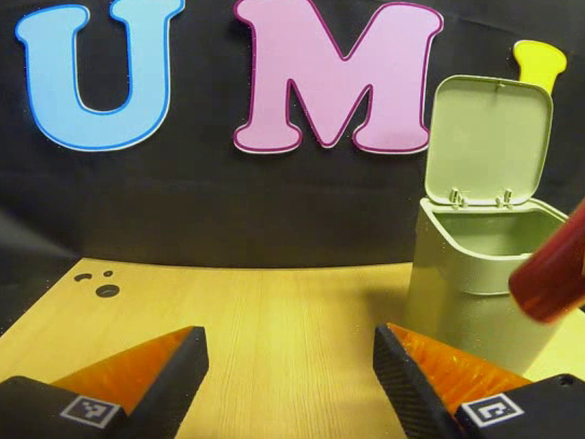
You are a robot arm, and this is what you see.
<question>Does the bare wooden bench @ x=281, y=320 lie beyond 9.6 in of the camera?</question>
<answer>yes</answer>
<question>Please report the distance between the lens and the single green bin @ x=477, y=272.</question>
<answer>around 29.3 cm</answer>
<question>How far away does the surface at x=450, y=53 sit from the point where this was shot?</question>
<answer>around 52.3 cm</answer>
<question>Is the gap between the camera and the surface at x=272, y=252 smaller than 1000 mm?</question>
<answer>yes</answer>
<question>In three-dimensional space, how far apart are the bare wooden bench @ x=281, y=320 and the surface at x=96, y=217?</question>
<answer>around 43.2 cm</answer>
